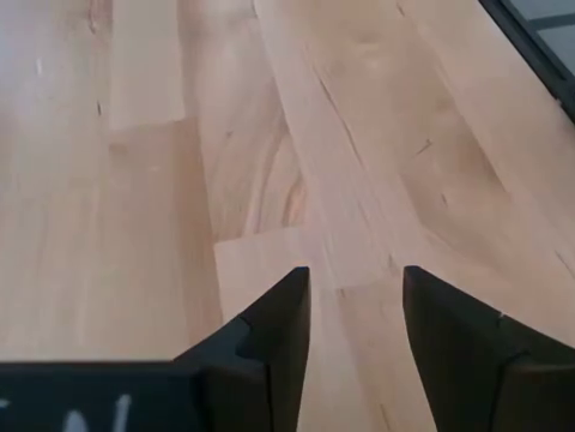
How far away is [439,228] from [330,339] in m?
0.069

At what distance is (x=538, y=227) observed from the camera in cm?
16.3

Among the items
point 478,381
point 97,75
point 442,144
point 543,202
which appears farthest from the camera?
point 97,75

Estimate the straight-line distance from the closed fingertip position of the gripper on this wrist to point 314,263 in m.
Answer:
0.057

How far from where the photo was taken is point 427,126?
0.648 ft

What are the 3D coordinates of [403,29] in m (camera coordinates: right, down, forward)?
(0.073, -0.118, 0.239)

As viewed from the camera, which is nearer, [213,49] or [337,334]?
[337,334]

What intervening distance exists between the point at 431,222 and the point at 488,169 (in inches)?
1.71

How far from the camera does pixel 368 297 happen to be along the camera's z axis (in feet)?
0.507

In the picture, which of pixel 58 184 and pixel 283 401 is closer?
pixel 283 401

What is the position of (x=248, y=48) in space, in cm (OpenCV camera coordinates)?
(-2.3, -10.2, 24.0)

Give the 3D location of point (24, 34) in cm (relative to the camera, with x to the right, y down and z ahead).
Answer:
(-16.5, -11.5, 26.1)

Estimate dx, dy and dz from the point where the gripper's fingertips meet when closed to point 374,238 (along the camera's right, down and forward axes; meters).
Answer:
(0.018, -0.010, 0.060)

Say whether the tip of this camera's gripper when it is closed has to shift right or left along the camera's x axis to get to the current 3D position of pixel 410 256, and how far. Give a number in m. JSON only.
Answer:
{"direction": "right", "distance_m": 0.032}

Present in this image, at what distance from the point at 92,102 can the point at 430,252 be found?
19.6cm

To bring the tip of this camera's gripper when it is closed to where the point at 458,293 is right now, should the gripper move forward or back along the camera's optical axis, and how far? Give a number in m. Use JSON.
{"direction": "back", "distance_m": 0.026}

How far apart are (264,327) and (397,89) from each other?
18.1 centimetres

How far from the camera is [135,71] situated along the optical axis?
0.235 metres

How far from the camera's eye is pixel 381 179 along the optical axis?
183 mm

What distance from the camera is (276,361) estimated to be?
6.4 cm

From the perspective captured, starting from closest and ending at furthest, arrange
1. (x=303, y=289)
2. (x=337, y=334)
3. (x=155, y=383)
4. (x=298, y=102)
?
(x=155, y=383) → (x=303, y=289) → (x=337, y=334) → (x=298, y=102)

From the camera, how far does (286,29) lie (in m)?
0.246

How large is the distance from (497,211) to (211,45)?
19.0 cm

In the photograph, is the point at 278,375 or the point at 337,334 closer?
the point at 278,375

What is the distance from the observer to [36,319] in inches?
6.38

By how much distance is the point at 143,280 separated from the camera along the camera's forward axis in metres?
0.167

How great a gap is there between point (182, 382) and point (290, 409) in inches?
1.91
